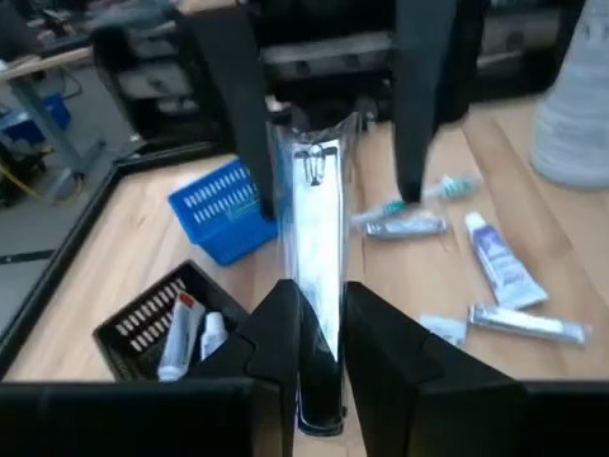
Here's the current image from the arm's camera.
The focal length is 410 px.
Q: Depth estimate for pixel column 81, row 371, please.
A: about 398 millimetres
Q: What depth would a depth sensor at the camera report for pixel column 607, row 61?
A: about 334 millimetres
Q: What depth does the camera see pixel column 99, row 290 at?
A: about 481 millimetres
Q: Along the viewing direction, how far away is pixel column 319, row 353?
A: about 94 millimetres
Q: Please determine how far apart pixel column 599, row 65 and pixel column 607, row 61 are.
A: about 5 millimetres
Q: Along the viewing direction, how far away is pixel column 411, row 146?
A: about 118 millimetres
